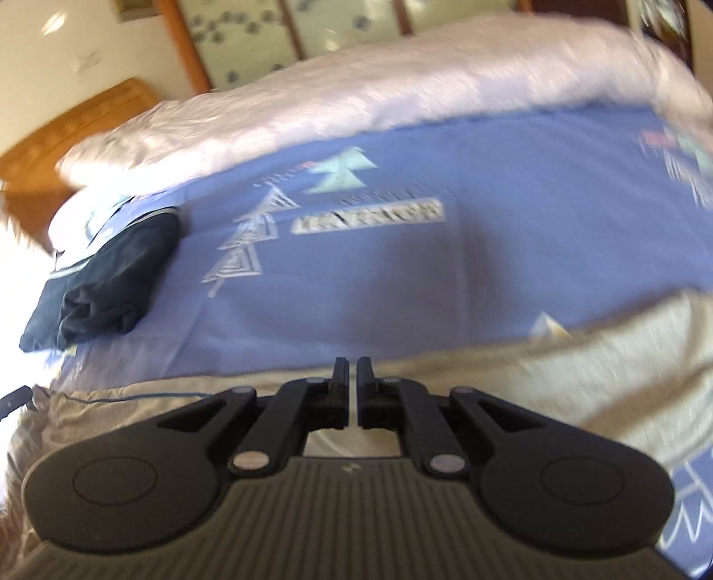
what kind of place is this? It looks like a bedroom, with the camera looking across a bed.
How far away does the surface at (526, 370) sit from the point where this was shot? About 19 cm.
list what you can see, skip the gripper blue printed sheet, dark folded cloth, beige fabric, pale rumpled bedding, wooden headboard
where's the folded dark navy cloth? on the blue sheet, at the left
